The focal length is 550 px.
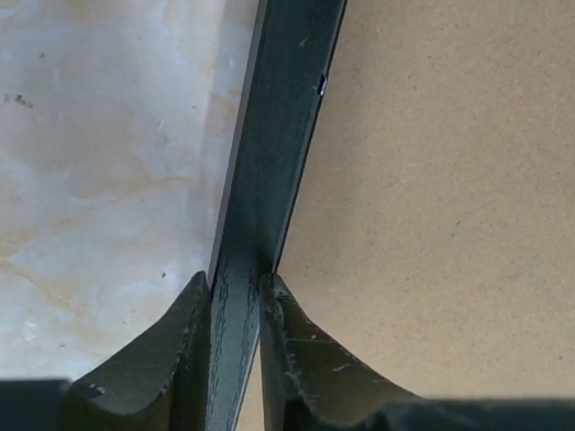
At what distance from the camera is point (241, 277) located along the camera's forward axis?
15.6 cm

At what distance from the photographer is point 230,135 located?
0.140 metres

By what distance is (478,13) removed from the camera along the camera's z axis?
0.433 feet

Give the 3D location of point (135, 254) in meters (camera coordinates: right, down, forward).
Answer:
(-0.043, 0.011, 0.154)

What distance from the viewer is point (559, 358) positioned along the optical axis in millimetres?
197

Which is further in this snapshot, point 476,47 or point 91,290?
point 91,290

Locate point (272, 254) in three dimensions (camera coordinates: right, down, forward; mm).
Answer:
(-5, 11, 155)

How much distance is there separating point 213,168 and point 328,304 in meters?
0.058

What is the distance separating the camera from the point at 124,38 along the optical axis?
0.406 ft

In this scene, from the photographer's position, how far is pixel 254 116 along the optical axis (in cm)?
13.4

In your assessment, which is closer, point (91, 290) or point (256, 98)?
point (256, 98)

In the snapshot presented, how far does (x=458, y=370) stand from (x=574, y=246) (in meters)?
0.056

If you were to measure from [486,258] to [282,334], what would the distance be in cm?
9.2

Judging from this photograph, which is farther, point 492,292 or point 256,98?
point 492,292

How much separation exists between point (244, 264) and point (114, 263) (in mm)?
37

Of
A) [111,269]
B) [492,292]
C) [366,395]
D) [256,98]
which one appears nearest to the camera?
[366,395]

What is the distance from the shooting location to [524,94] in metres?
0.145

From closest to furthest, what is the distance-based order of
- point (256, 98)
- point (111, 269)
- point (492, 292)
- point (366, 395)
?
point (366, 395) → point (256, 98) → point (111, 269) → point (492, 292)

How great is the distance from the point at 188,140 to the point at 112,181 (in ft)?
0.076

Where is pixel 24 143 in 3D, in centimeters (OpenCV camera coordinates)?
(-6.6, -1.8, 13.3)

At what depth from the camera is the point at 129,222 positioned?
14.8 cm

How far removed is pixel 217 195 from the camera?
148mm
